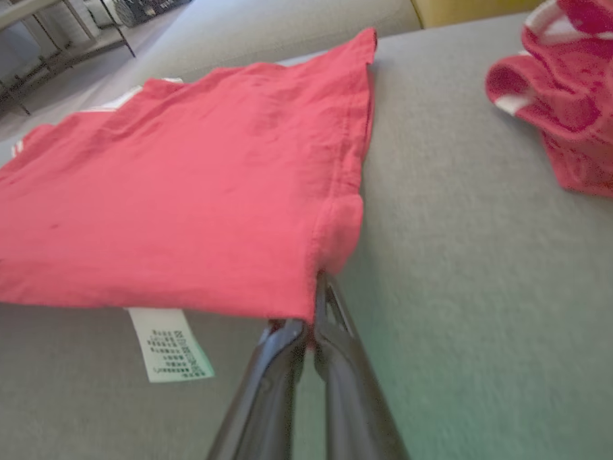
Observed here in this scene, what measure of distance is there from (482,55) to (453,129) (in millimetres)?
111

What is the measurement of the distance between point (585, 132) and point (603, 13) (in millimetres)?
86

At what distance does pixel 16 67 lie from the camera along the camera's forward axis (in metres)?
2.188

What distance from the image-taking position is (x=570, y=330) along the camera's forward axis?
13.2 centimetres

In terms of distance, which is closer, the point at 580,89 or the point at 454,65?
the point at 580,89

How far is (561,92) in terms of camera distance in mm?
162

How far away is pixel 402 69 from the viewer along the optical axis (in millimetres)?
296

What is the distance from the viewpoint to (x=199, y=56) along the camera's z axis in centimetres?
61.3

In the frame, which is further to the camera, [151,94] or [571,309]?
[151,94]

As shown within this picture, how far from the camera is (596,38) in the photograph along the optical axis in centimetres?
20.1

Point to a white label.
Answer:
[170,345]

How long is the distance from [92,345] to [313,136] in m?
0.192

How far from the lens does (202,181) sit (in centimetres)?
22.6

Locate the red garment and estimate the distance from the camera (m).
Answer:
[178, 190], 0.223 m

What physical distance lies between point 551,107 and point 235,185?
0.591ft

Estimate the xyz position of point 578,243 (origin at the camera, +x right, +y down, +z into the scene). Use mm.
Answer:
(128, 6, 153)

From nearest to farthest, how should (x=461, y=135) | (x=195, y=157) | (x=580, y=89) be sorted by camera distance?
(x=580, y=89)
(x=461, y=135)
(x=195, y=157)

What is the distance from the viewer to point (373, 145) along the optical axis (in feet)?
0.756

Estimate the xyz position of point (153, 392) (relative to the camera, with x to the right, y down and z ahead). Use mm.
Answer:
(-79, 84, 165)
